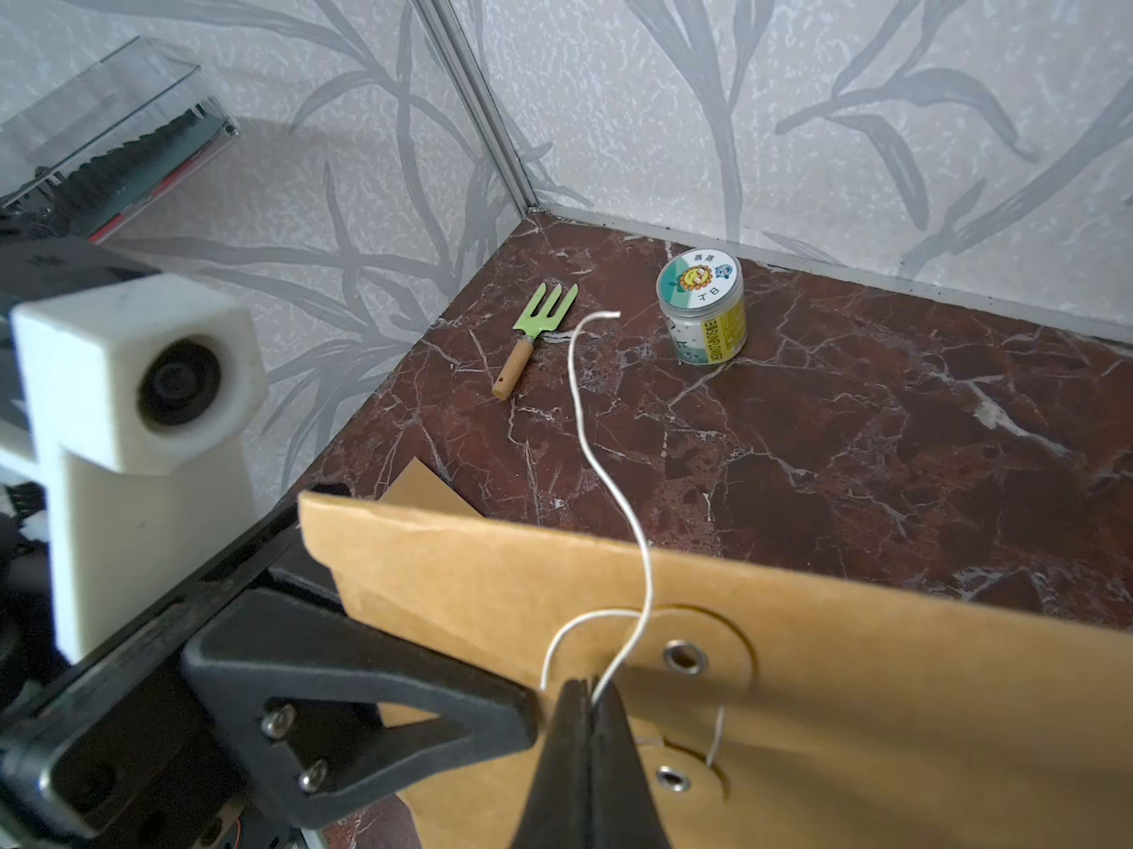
With the brown kraft-paper file bag at [923, 720] as reference, camera depth of the small labelled jar at [702, 278]: farther.
Considering only the image's vertical axis, the way the small labelled jar at [702, 278] lies from the brown kraft-paper file bag at [923, 720] is up.
To reach the horizontal middle of the picture, the brown kraft-paper file bag at [923, 720] must slide left.
